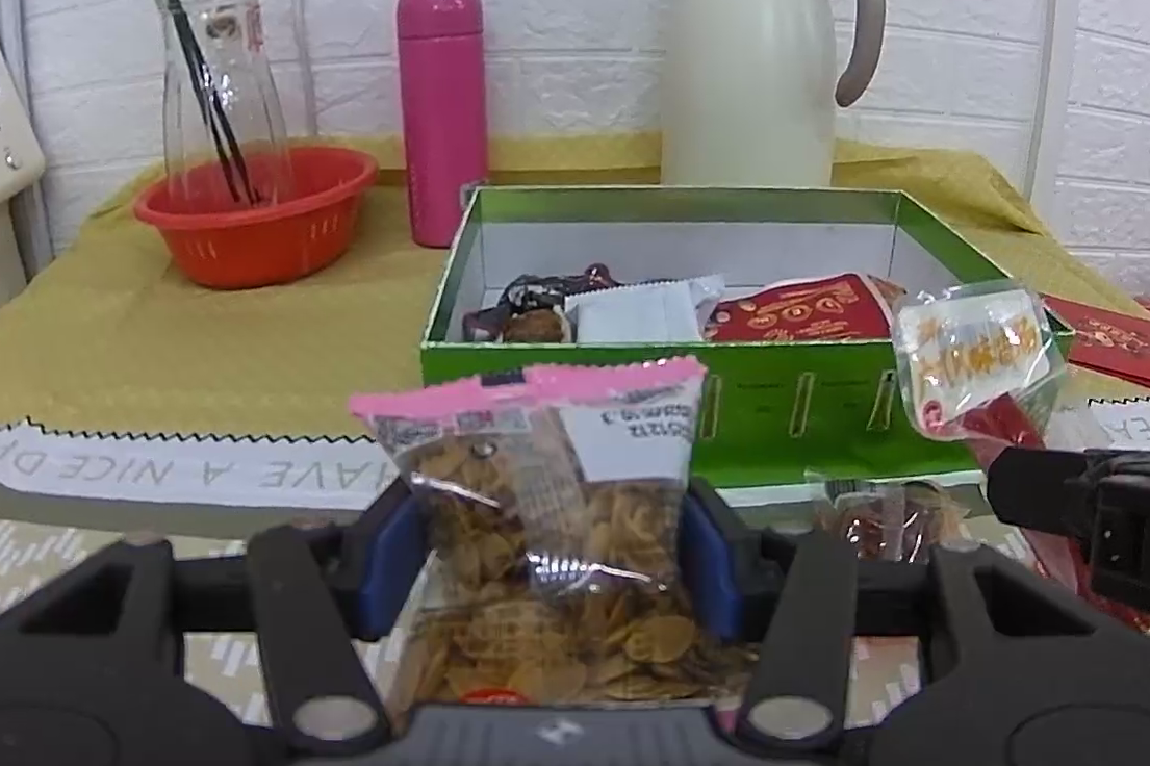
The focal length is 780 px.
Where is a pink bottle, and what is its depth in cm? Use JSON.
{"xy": [440, 18], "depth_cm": 51.5}
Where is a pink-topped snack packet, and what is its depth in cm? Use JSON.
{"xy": [551, 483], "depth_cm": 13.6}
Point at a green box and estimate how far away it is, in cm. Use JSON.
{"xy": [788, 412], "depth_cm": 30.1}
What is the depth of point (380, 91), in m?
0.622
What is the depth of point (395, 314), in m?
0.473
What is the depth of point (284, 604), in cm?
7.8
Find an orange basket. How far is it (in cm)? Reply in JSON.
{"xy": [227, 248], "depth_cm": 48.1}
